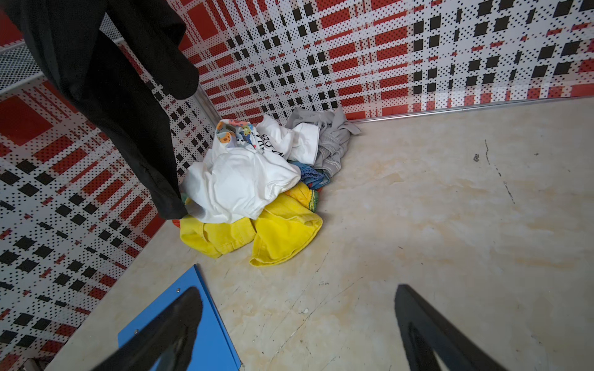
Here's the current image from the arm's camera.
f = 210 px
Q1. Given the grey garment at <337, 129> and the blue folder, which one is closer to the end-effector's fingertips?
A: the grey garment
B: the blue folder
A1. B: the blue folder

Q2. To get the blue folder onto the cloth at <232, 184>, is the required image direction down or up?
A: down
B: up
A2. B: up

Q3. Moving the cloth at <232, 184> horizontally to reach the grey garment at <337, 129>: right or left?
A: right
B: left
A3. A: right

